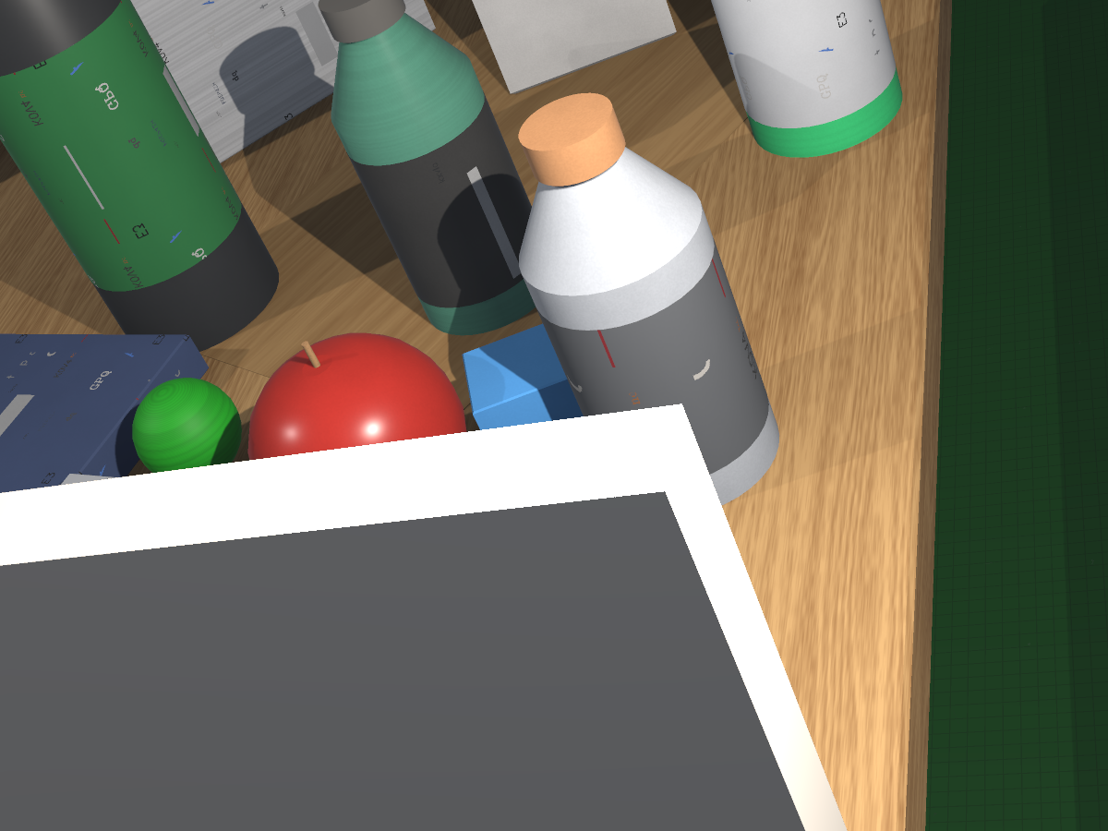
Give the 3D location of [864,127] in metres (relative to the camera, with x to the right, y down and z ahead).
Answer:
(0.129, -0.120, 0.701)

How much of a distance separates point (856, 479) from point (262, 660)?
29.3 cm

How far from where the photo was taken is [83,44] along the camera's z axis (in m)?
0.670

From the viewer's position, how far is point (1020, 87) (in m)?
2.319

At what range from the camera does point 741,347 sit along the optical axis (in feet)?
1.811

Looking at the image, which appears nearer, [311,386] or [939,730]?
[311,386]

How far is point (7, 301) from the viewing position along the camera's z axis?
2.813 feet

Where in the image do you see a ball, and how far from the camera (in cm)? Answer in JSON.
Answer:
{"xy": [186, 426], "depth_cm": 65.3}

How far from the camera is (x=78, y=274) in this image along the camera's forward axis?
0.853 m

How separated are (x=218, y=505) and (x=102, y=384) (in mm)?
451

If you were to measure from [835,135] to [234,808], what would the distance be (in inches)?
17.48

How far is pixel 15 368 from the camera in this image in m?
0.760

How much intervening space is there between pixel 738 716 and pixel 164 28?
0.647 m

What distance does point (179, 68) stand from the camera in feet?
2.820

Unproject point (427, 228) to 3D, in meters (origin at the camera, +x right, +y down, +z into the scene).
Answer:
(-0.050, -0.073, 0.660)

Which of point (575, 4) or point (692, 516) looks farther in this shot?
point (575, 4)

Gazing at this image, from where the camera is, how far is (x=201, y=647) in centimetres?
31.0

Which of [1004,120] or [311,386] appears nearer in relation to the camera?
[311,386]
